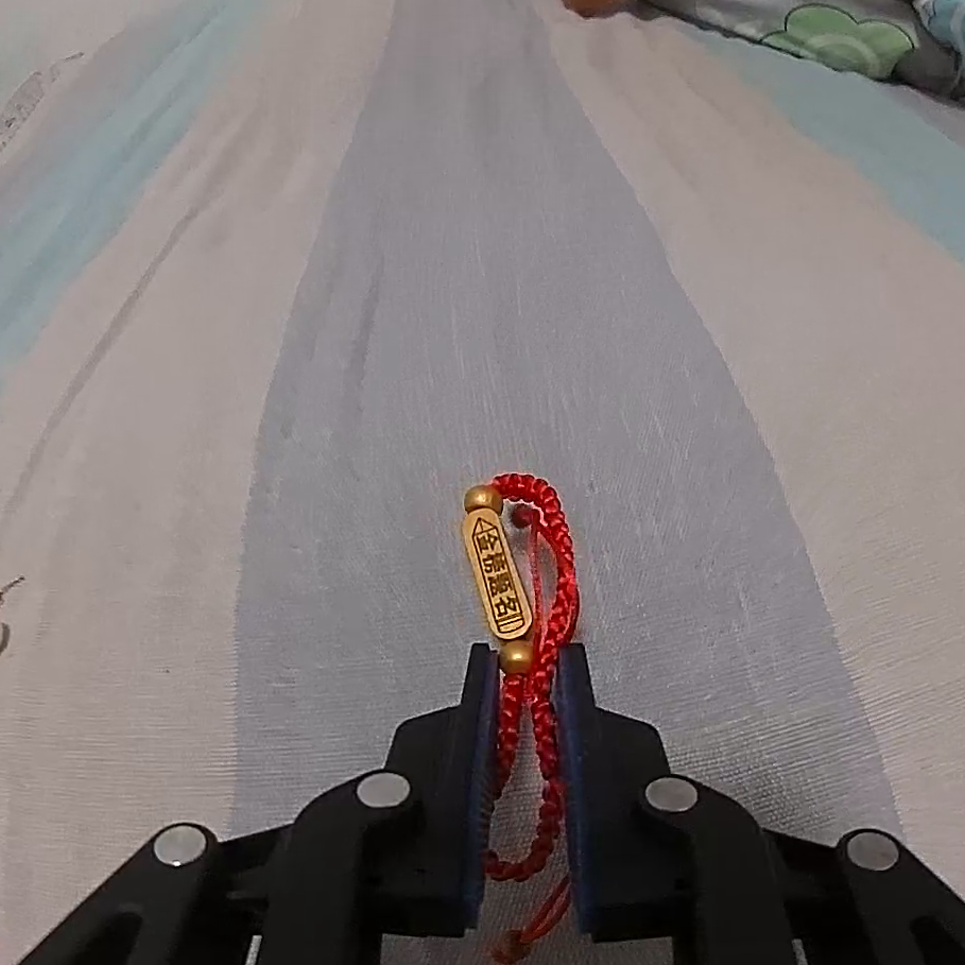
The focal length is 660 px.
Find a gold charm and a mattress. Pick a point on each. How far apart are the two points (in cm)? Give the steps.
Gold charm: at (501, 592), depth ≈ 12.9 cm
Mattress: at (954, 463), depth ≈ 17.6 cm
Difference in the image plane ≈ 14.3 cm
Depth difference = 17.6 - 12.9 = 4.7 cm
Total distance = √(difference in the image plane² + depth difference²) = √(14.3² + 4.7²) = 15.1 cm
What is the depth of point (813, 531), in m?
0.165
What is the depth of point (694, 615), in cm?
15.3
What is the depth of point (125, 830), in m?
0.120
